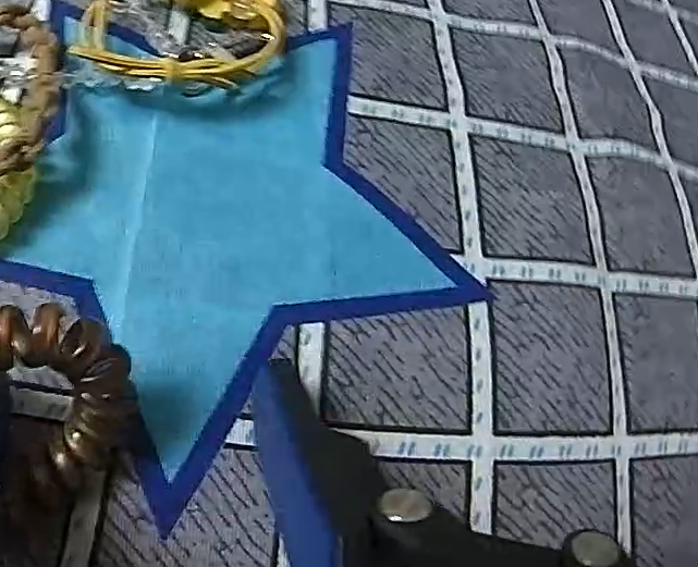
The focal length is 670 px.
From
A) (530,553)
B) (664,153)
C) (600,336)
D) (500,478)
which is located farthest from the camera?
(664,153)

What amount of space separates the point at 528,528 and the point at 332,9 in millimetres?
148

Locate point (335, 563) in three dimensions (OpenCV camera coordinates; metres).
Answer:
(0.000, 0.034, 0.077)

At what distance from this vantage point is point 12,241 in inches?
5.12

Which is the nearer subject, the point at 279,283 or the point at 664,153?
the point at 279,283

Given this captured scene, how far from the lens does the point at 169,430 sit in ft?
0.406

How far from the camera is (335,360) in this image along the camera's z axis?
140 millimetres

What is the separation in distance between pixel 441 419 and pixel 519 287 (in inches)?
1.57

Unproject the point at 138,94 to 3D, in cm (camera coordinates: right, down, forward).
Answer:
(-5.1, -4.7, 15.5)

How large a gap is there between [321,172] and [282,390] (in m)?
0.065

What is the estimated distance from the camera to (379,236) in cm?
15.6

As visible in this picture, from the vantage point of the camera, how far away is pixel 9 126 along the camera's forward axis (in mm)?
133

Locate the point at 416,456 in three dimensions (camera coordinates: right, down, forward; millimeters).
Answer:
(15, 35, 136)

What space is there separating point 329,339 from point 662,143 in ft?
0.452

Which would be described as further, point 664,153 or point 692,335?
point 664,153

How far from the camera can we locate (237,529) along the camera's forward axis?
0.391 ft

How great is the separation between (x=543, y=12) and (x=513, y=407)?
14.1 centimetres

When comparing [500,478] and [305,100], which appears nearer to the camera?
[500,478]

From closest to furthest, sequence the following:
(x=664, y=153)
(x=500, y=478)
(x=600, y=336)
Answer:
1. (x=500, y=478)
2. (x=600, y=336)
3. (x=664, y=153)

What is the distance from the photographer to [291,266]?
0.146 m

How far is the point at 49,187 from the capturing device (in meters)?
0.138

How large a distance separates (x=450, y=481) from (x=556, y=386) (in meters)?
0.036

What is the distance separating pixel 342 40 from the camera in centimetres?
18.2
